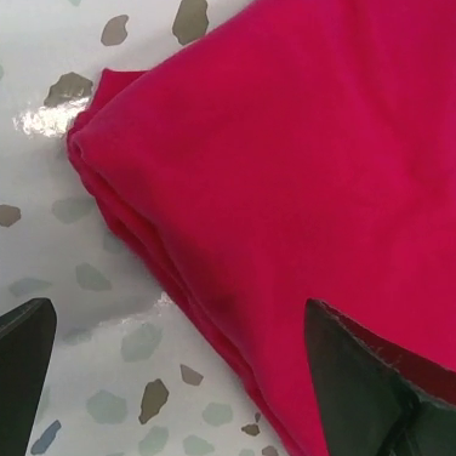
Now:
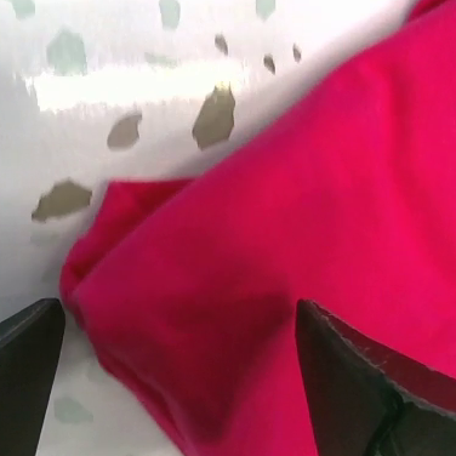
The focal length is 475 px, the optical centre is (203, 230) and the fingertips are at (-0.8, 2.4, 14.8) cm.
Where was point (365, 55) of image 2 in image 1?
out of view
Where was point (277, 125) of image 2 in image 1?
[244, 12]
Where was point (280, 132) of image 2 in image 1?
[247, 17]
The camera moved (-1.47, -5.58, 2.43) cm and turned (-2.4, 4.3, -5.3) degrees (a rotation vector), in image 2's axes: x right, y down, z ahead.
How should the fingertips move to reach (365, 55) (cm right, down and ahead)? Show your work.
In image 1: out of view, so can't triangulate
Depth by eye ≈ 16.5 cm
Right of the camera = (x - centre x) * depth / focal length = (365 - 203) * 16.5 / 475 = 5.6 cm
Down from the camera = (y - centre y) * depth / focal length = (55 - 230) * 16.5 / 475 = -6.1 cm
From the fingertips = (right, down, depth) - fingertips = (5.6, -6.1, 16.5) - (-0.8, 2.4, 14.8) = (6.4, -8.5, 1.7) cm
Between the fingers? no
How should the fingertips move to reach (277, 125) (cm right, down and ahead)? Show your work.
In image 1: (244, 12)
Lens distortion: small
With the camera's turn undone = (244, 12) rotated by (2.4, -4.3, 5.3) degrees = (230, -8)
Parallax in y = -8 - 125 = -133 px
Pixels from centre = -8 - 230 = -238 px
Depth = (focal length * move down - pixels from centre * move ahead) / parallax = (475 * (-5.58) - (-238) * 2.43) / (-133) = (-2650.5 - (-578.34)) / (-133) = -2072.16 / (-133) = 15.6 cm
Right of the camera = (x - centre x) * depth / focal length = (277 - 203) * 15.6 / 475 = 2.4 cm
Down from the camera = (y - centre y) * depth / focal length = (125 - 230) * 15.6 / 475 = -3.4 cm
From the fingertips = (right, down, depth) - fingertips = (2.4, -3.4, 15.6) - (-0.8, 2.4, 14.8) = (3.2, -5.8, 0.8) cm
Between the fingers? no
